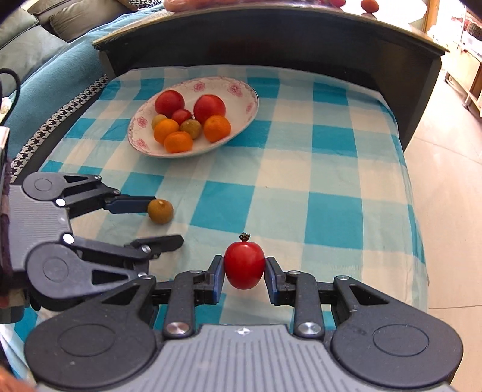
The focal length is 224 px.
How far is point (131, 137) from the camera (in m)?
0.258
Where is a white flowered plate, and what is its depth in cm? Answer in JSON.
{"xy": [247, 108], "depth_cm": 27.9}
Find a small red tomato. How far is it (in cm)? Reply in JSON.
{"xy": [244, 265], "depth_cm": 13.4}
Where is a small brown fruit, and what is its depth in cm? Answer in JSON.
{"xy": [160, 211], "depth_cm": 21.0}
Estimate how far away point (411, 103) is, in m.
0.286
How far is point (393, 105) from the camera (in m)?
0.306
